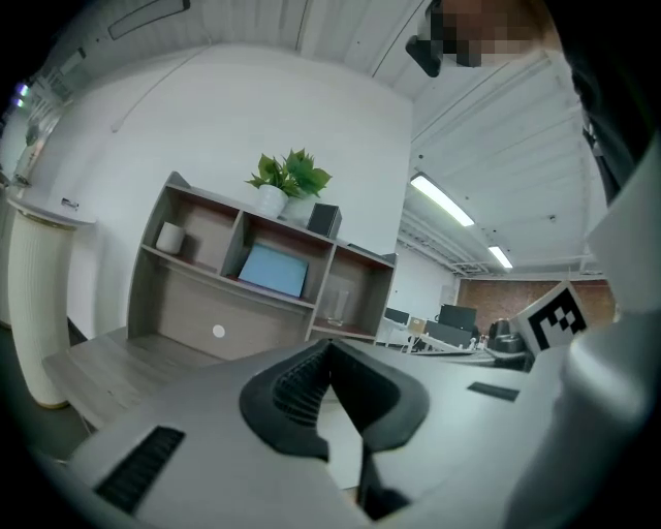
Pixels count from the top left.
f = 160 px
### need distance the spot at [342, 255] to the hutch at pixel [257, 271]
~0.322 meters

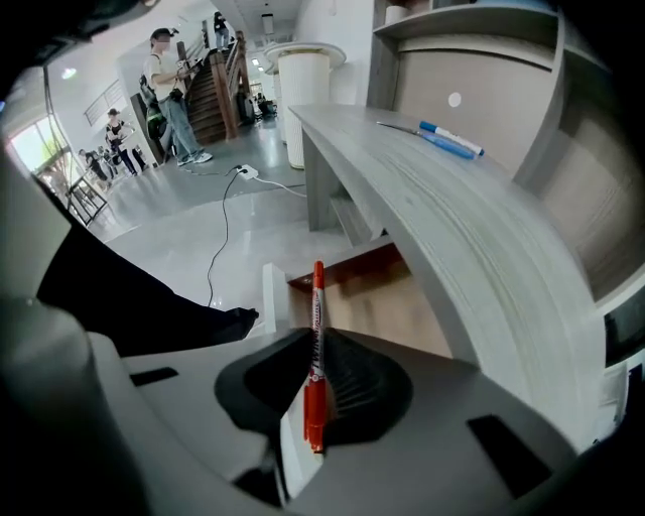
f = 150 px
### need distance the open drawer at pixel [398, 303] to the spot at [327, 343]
~0.106 meters

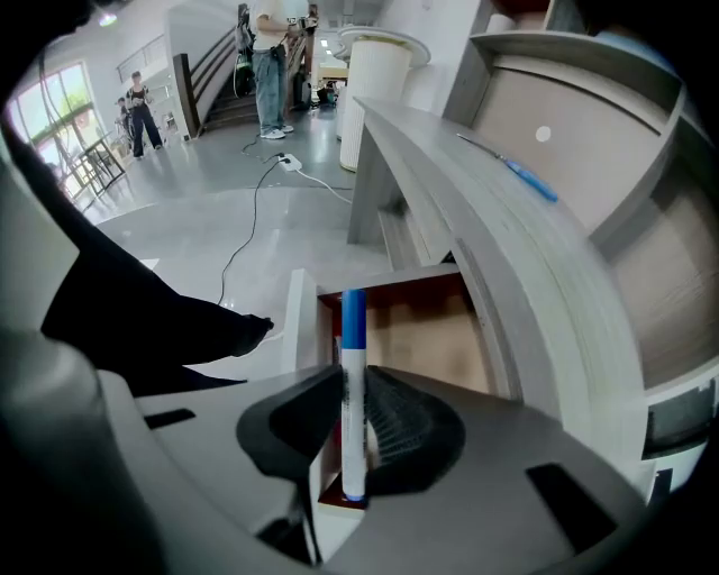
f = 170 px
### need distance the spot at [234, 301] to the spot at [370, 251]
~0.781 meters

